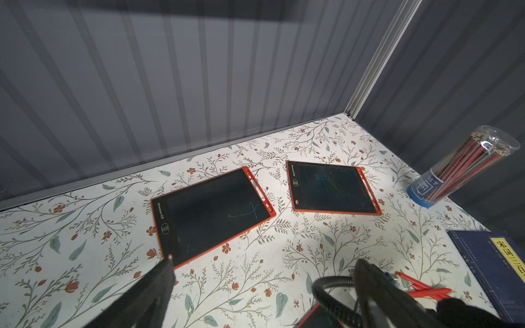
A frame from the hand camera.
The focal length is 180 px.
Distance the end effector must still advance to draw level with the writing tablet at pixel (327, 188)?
That'd be 32.6cm.
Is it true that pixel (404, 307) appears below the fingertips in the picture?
Yes.
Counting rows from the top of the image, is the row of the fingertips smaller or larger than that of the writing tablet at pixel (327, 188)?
The row number is larger for the fingertips.
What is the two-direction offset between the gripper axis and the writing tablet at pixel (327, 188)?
It's 16.4cm right and 17.6cm down.
